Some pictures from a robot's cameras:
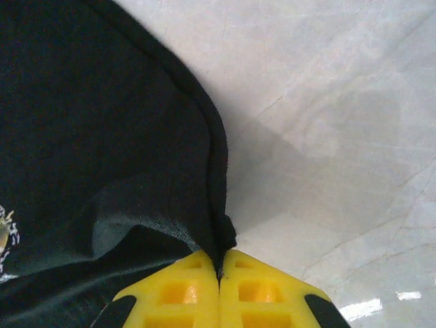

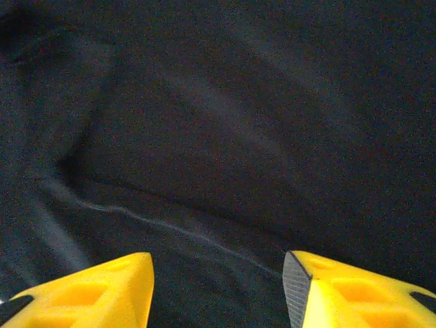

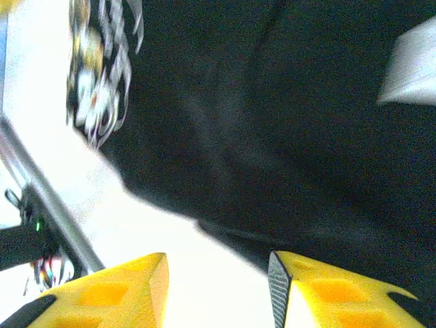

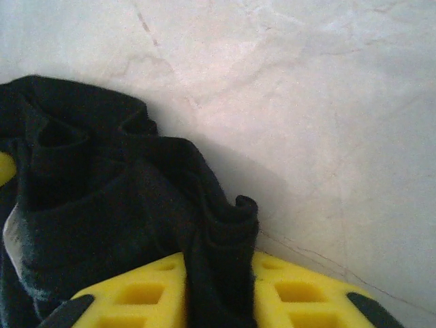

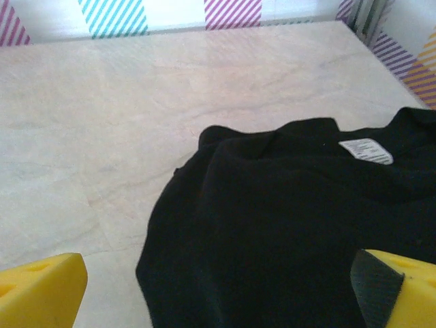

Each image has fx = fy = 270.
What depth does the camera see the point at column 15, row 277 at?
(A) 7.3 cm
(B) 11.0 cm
A
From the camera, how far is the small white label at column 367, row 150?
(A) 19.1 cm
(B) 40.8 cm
A
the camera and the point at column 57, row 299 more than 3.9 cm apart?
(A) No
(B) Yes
B
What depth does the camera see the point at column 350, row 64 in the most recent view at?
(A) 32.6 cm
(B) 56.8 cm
A
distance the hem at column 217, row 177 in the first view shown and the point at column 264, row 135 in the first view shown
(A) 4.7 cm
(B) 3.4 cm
B
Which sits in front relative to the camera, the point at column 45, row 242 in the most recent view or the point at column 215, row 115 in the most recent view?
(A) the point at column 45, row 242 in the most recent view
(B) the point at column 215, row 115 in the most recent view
A
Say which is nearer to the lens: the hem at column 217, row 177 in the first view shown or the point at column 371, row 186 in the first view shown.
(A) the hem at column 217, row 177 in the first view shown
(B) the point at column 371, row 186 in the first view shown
B
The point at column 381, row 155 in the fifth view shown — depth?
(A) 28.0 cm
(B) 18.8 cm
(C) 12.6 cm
B
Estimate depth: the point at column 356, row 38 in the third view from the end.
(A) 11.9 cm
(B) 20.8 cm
A
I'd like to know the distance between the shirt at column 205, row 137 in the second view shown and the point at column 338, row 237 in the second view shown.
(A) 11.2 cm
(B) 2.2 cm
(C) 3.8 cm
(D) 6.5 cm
A
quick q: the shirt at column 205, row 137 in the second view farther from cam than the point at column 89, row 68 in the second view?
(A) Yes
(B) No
B
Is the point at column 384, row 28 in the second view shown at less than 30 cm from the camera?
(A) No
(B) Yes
B
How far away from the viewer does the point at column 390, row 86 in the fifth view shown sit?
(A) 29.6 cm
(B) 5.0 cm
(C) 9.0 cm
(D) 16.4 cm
A
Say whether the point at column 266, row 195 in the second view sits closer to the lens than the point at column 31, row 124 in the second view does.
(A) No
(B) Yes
B
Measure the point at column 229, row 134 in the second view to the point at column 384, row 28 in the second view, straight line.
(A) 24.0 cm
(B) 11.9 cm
B
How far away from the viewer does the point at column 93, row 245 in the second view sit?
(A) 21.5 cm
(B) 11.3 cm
A
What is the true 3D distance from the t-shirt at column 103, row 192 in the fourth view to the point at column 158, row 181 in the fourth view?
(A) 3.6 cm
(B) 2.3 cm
B
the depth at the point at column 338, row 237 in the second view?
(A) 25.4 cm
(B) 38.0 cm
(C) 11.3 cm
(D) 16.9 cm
D
